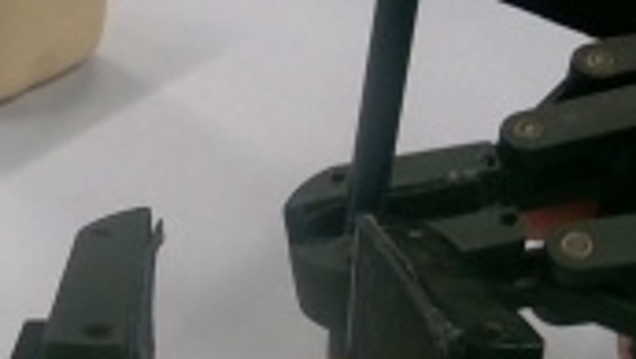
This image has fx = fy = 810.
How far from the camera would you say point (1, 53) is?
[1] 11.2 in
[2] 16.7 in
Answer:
[1]
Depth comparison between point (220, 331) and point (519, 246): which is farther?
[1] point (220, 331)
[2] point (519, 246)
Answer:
[1]
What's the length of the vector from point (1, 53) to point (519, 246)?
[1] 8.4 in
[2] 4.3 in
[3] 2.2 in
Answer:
[1]
